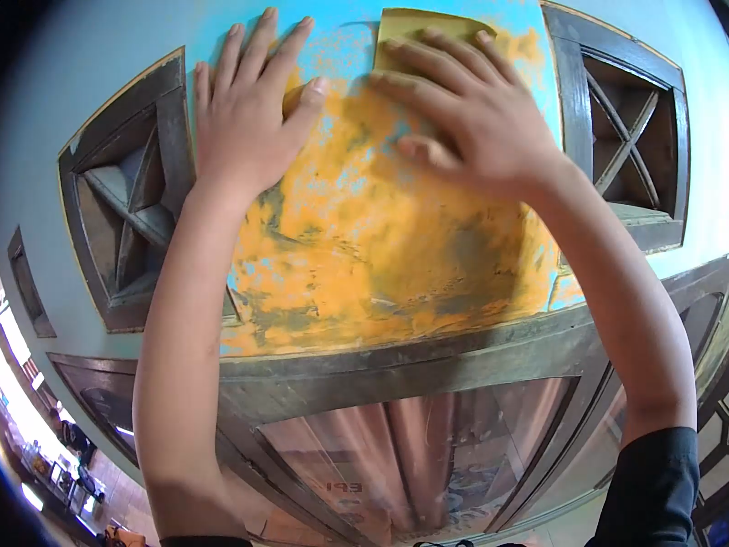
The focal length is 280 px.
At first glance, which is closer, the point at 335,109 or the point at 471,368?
the point at 335,109

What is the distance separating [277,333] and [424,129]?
0.826 ft

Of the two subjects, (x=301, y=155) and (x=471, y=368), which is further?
(x=471, y=368)

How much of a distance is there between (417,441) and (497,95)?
0.846 m

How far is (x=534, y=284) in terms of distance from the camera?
26.5 cm

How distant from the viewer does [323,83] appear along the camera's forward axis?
0.608ft

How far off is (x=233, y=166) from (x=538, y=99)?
26.7 centimetres

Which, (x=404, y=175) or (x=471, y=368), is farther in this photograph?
(x=471, y=368)

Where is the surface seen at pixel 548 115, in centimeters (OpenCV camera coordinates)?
(16.6, -15.0, 18.8)

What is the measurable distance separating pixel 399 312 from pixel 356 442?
60.5cm

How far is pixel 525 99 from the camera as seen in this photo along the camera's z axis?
0.537 ft

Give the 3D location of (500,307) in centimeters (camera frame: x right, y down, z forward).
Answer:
(14.7, 3.7, 27.7)

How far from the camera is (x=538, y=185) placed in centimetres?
17.7

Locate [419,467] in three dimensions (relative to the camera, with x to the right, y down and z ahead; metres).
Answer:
(0.174, 0.686, 0.800)

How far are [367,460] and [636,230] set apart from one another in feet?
2.997

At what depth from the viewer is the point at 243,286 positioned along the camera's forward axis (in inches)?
10.68

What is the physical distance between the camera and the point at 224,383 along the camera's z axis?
13.51 inches

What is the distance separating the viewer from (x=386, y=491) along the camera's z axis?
0.894 m

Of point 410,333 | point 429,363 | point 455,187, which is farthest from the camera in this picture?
point 429,363

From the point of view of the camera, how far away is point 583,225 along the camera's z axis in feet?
0.525

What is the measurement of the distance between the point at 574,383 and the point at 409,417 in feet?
1.422

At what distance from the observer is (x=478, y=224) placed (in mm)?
240

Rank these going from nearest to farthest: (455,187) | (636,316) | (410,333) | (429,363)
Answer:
(636,316)
(455,187)
(410,333)
(429,363)
